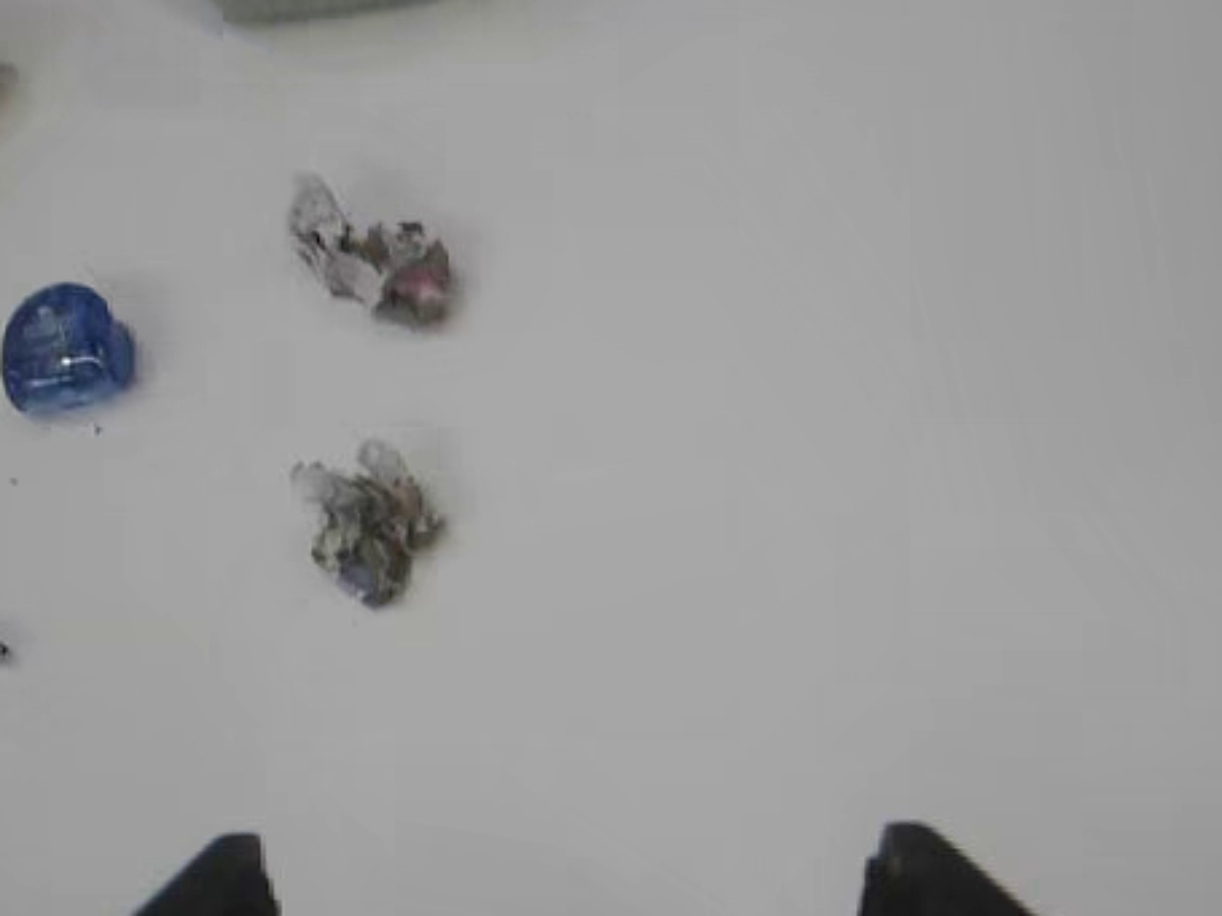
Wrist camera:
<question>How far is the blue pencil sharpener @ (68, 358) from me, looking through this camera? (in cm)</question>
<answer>40.6 centimetres</answer>
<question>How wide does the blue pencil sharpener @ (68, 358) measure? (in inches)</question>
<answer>1.5 inches</answer>
